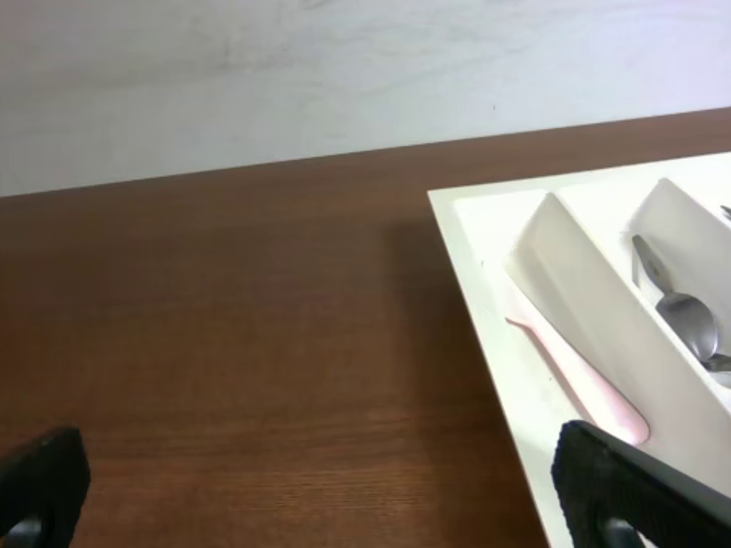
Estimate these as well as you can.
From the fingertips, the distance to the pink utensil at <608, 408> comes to two hundred thirty-nine millimetres.
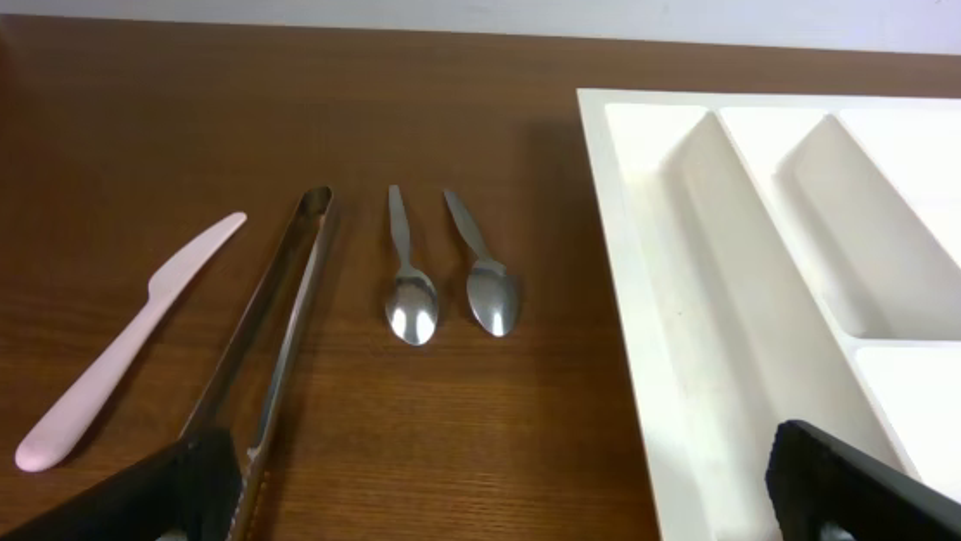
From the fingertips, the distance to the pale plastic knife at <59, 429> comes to two hundred forty-seven millimetres.
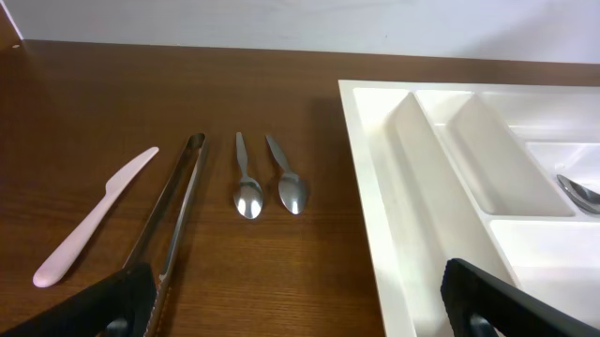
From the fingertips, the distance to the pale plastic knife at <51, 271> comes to two hundred forty-six millimetres.
